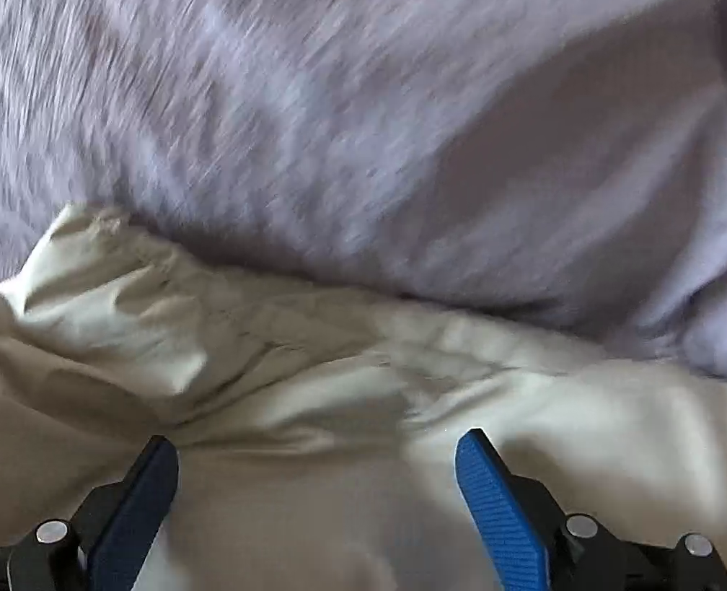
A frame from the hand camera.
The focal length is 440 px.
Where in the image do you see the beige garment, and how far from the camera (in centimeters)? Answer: [249, 403], 13.9 cm
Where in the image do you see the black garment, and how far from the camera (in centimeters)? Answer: I'd need a view that shows the black garment, and this one doesn't.
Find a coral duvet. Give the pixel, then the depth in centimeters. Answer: The camera can't see the coral duvet from here.
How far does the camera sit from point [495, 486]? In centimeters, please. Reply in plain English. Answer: Point [495, 486] has a depth from the camera of 9.2 cm.
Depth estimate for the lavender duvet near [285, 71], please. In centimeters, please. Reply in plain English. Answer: The camera's distance to the lavender duvet near [285, 71] comes out to 11.6 cm.
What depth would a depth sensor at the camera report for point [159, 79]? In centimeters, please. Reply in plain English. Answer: The scene depth at point [159, 79] is 11.4 cm.
